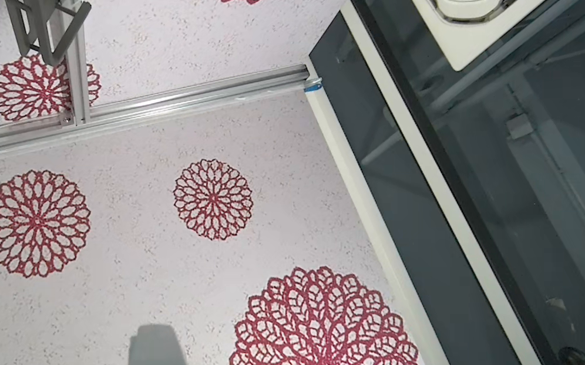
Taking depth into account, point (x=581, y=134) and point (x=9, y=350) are 247.5 centimeters apart.
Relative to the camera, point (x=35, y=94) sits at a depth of 64.5 centimeters.
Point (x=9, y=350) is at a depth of 56.0 centimeters.
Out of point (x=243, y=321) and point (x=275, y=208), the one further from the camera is point (x=275, y=208).
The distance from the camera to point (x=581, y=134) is 232.6 centimeters.
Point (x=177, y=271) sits 74.1 centimeters from the camera.
